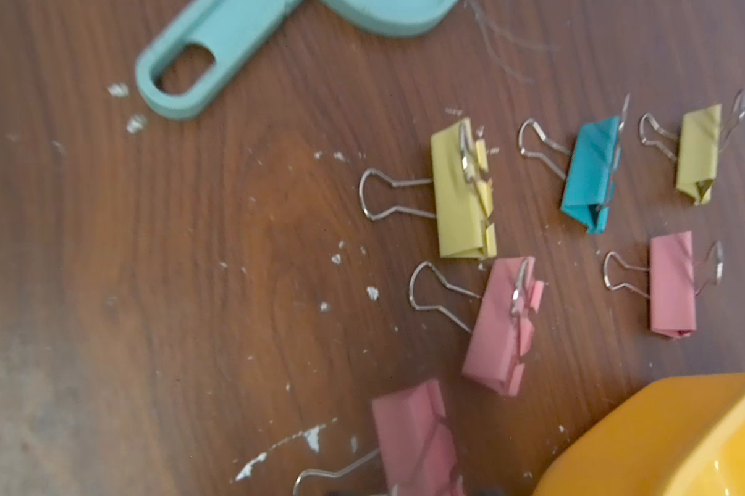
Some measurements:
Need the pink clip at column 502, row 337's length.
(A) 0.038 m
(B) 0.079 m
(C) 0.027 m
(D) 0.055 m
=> (D) 0.055 m
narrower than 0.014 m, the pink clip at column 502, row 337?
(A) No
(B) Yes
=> (A) No
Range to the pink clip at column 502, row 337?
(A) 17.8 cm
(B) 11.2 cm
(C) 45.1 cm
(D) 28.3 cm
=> (A) 17.8 cm
